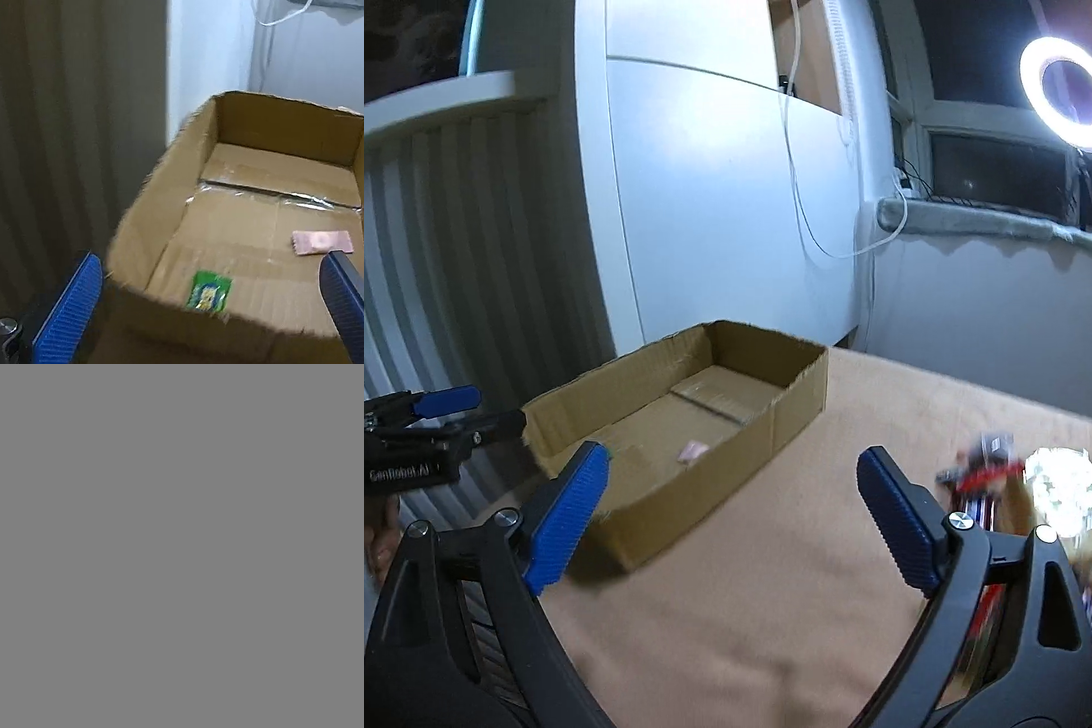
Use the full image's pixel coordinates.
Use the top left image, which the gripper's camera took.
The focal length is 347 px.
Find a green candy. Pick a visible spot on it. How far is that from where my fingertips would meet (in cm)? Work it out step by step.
Where the fingertips would meet: pixel (211, 254), depth ≈ 13.1 cm
Green candy: pixel (212, 291), depth ≈ 21.7 cm
Forward = object depth - fingertip depth = 21.7 - 13.1 = 8.6 cm
Right of the fingertips ≈ 0.0 cm
Down from the fingertips ≈ 4.9 cm
Straight-line distance = √(forward² + right² + down²) = √(8.6² + 0.0² + 4.9²) = 9.9 cm
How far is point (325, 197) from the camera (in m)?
0.312
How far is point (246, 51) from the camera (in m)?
0.707
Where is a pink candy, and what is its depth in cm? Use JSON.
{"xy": [323, 242], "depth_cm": 26.1}
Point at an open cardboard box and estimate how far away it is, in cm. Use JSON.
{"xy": [290, 127], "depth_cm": 36.1}
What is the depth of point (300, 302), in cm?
21.4
